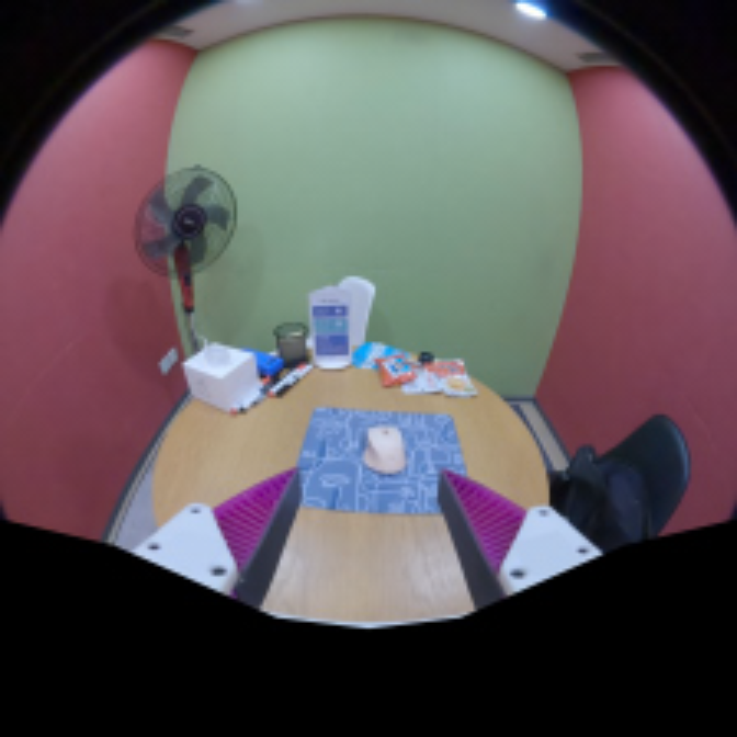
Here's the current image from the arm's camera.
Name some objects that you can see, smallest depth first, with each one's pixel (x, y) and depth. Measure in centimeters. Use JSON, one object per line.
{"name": "beige computer mouse", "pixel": [383, 455], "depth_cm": 46.7}
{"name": "blue mouse pad", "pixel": [330, 468], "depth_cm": 47.4}
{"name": "white tissue box", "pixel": [218, 376], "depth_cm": 53.5}
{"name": "marker pen", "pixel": [294, 376], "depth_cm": 69.3}
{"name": "white sign stand", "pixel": [330, 307], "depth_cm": 69.6}
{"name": "orange snack packet", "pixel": [396, 370], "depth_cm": 72.0}
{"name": "black electric fan", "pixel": [185, 222], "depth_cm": 77.6}
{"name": "blue snack packet", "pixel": [363, 356], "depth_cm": 81.2}

